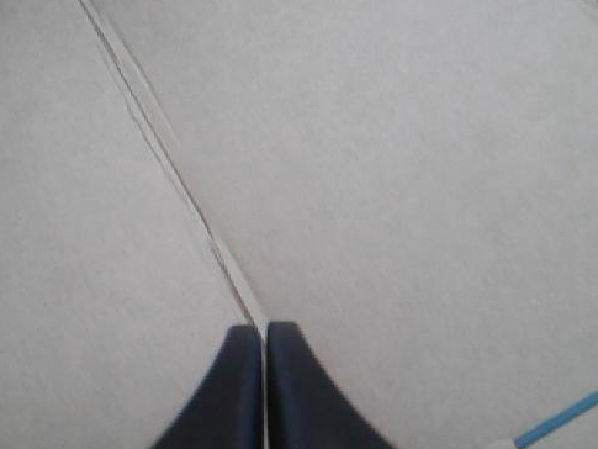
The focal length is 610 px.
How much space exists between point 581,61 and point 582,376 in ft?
0.405

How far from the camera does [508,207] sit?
0.793 ft

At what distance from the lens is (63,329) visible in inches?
9.57

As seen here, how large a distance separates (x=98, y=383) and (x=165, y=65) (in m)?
0.139

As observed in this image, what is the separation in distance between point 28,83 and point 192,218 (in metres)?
0.101

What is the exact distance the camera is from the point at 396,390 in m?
0.234

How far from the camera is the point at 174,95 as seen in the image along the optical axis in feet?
0.872

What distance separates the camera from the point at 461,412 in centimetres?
23.0

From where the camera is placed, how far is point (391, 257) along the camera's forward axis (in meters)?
0.244

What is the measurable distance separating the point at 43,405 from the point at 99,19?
16.9cm

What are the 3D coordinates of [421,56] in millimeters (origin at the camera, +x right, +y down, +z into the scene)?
(51, -71, 260)

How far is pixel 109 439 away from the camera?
227 mm

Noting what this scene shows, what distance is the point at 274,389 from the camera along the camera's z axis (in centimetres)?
9.5

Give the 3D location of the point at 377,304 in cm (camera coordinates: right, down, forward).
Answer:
(3.1, 3.1, 24.1)

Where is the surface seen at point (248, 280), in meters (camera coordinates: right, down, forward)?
(-0.020, 0.023, 0.245)

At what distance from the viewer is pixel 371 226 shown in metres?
0.246

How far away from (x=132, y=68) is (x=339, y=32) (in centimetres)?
9.3

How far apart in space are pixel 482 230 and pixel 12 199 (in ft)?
0.641
